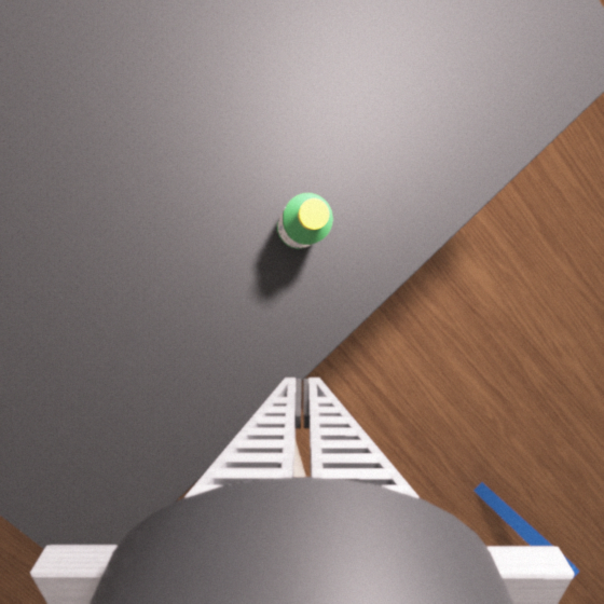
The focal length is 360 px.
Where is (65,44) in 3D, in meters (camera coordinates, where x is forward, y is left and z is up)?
(0.431, 0.283, 0.308)

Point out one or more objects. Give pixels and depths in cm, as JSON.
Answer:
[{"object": "bottle", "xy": [304, 221], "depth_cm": 37.1}]

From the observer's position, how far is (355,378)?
1519 mm

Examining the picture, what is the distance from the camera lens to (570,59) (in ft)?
1.744

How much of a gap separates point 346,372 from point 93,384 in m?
1.154

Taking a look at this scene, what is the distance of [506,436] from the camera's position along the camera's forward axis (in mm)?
1655

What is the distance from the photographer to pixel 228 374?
19.50 inches

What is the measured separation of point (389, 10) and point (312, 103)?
0.165 meters

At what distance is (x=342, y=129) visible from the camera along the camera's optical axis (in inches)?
19.29

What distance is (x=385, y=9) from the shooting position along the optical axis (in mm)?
485

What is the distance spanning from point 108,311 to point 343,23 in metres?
0.489

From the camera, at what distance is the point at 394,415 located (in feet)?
5.123

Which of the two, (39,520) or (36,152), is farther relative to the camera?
(39,520)

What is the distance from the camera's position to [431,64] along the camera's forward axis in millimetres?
501

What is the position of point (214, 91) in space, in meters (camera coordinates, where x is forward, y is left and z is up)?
(0.461, 0.112, 0.270)

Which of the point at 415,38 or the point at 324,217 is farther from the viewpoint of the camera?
the point at 415,38

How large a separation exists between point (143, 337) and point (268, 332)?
0.163 m

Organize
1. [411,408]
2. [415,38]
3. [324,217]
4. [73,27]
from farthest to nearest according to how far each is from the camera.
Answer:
[411,408]
[415,38]
[73,27]
[324,217]
